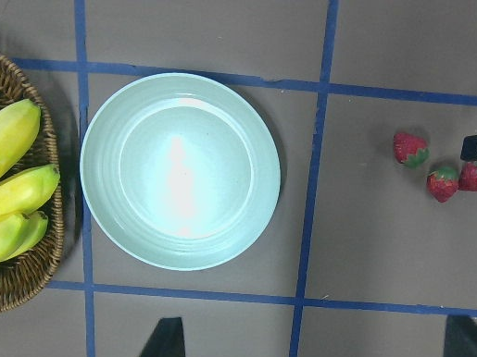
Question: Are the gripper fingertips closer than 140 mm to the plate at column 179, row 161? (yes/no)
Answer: no

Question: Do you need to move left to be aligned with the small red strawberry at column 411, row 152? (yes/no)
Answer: no

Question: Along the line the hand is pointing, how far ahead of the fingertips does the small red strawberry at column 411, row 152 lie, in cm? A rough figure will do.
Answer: 29

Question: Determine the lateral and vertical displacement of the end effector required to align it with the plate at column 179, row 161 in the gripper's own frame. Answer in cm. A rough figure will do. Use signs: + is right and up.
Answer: -12, 4

